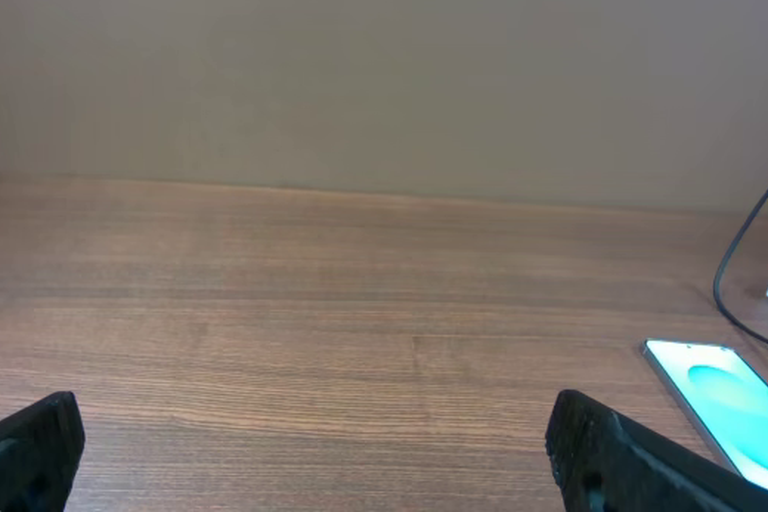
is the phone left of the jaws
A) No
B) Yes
A
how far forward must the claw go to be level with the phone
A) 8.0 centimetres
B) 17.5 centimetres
B
